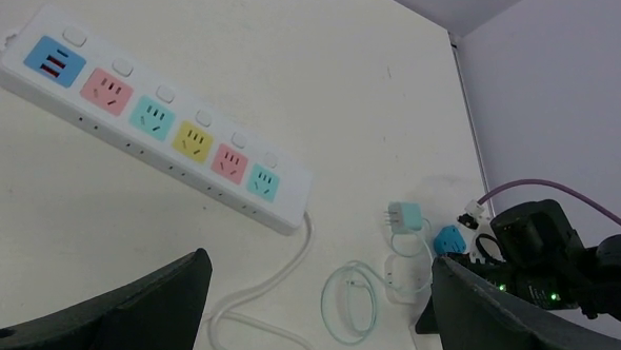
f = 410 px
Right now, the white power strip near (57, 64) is 32.1 cm from the gripper tips.
